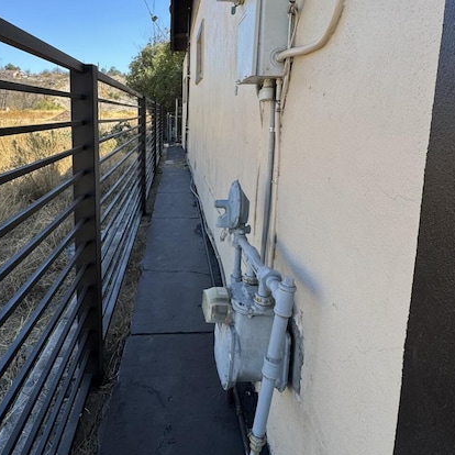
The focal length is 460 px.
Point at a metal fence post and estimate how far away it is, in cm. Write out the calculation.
Location: (88, 203)
Edges: (84, 67), (97, 375)
Size in pixels = √((97 - 84)² + (375 - 67)²) = 308 px
True size ≈ 139.4 cm
Depth = focal length × true size / size in pixels = 460 × 139.4 / 308 = 208.2 cm
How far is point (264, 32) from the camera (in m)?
1.622
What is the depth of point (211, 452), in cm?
192.0
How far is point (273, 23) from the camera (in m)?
1.604
